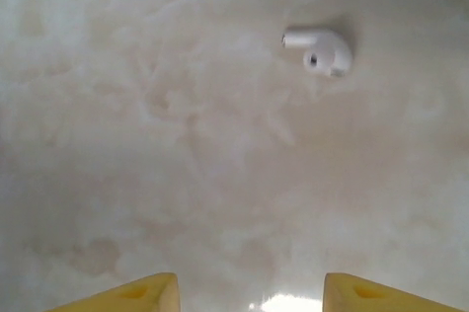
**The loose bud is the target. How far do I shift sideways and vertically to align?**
Right: 0.030 m / up: 0.038 m.

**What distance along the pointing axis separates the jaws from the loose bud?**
0.095 m.

